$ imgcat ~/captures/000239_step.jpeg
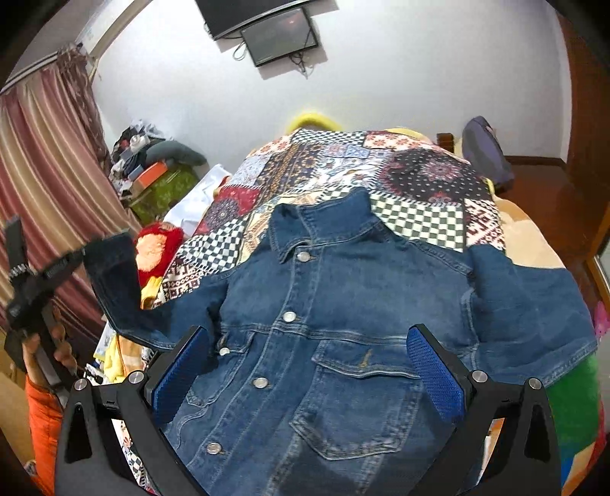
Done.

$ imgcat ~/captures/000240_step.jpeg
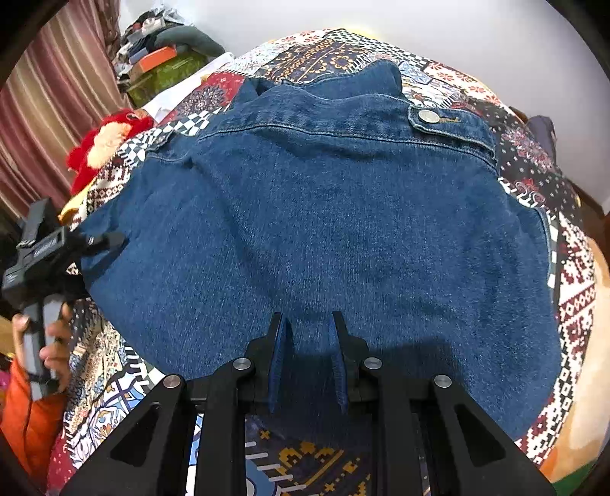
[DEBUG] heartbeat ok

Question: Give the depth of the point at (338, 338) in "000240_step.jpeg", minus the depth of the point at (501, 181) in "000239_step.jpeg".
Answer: -35.3 inches.

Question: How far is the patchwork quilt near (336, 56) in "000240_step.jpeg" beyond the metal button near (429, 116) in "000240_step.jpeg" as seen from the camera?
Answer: 7.8 inches.

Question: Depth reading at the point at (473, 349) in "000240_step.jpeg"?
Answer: 3.6 inches.

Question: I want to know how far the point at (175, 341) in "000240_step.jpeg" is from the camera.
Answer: 4.8 inches.

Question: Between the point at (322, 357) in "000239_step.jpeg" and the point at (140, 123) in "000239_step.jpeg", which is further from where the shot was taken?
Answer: The point at (140, 123) in "000239_step.jpeg".

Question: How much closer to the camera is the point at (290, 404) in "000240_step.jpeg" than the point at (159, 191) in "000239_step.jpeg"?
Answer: 49.2 inches.

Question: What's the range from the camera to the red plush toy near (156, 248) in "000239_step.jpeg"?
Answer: 25.9 inches.

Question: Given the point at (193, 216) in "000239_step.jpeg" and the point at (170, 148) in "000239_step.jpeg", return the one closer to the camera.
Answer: The point at (193, 216) in "000239_step.jpeg".

